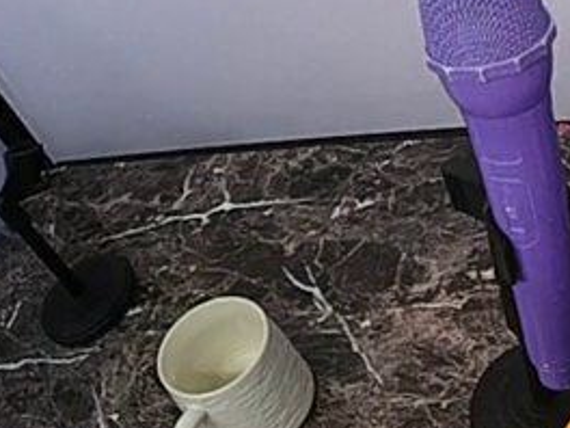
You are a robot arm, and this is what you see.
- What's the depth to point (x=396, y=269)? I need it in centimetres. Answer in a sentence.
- The camera is separated from point (x=396, y=269) by 63.0 cm.
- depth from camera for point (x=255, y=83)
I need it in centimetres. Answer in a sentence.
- The picture puts point (x=255, y=83) at a depth of 80.1 cm.
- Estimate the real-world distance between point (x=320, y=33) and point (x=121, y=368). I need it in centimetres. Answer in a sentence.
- Taking depth into account, point (x=320, y=33) and point (x=121, y=368) are 37.8 cm apart.
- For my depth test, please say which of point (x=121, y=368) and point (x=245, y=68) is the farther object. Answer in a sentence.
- Between point (x=121, y=368) and point (x=245, y=68), the greater distance from the camera belongs to point (x=245, y=68).
